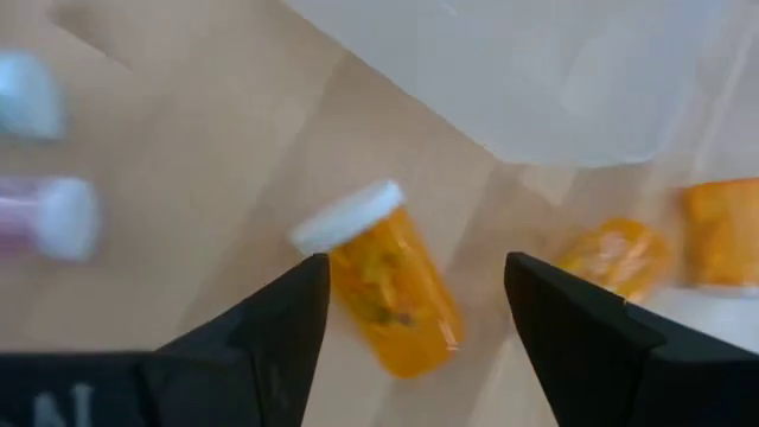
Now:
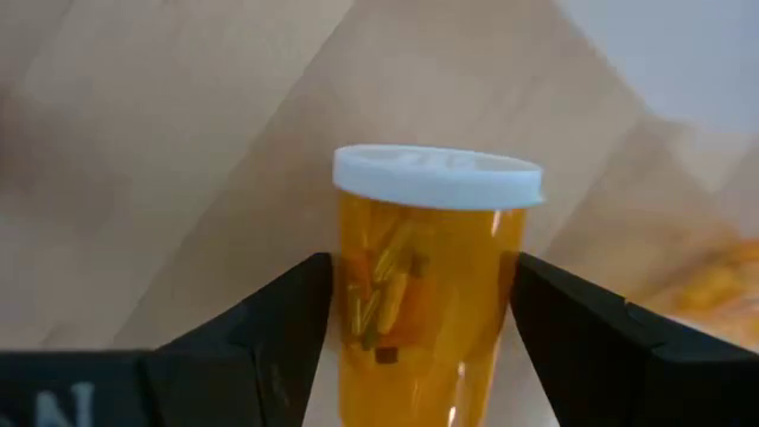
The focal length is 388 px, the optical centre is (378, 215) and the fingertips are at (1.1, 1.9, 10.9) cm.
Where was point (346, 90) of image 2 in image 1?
[306, 171]
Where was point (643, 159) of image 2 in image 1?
[504, 189]
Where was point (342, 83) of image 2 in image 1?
[302, 167]
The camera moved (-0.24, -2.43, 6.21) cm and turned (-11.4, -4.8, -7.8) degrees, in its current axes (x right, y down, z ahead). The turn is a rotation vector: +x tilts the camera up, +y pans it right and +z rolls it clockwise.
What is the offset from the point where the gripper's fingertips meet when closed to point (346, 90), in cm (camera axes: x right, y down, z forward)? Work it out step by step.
Match in image 1: (306, 171)
Lens distortion: small, but the shift is too small to rely on once the turn is undone
Estimated depth ≈ 9.8 cm
Right of the camera = (x - centre x) · depth / focal length = (346 - 378) · 9.8 / 388 = -0.8 cm
Down from the camera = (y - centre y) · depth / focal length = (90 - 215) · 9.8 / 388 = -3.2 cm
Offset = (right, down, depth) - fingertips = (-0.8, -3.2, 9.8) - (1.1, 1.9, 10.9) = (-1.9, -5.1, -1.1) cm
Between the fingers? no
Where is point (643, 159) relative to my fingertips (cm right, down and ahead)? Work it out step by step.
Match in image 1: (504, 189)
Lens distortion: small
With the camera's turn undone = (504, 189) rotated by (11.4, 4.8, 7.8) degrees = (553, 128)
Shift in x = 553 - 643 = -90 px
Pixels from centre = 553 - 378 = 175 px
Depth = (focal length · move right - pixels from centre · move ahead) / shift = (388 · (-0.24) - 175 · 6.21) / (-90) = (-93.12 - 1086.75) / (-90) = -1179.87 / (-90) = 13.1 cm
Right of the camera ≈ 9.1 cm
Down from the camera ≈ -1.9 cm
Offset = (right, down, depth) - fingertips = (9.1, -1.9, 13.1) - (1.1, 1.9, 10.9) = (8.0, -3.8, 2.2) cm
Between the fingers? no
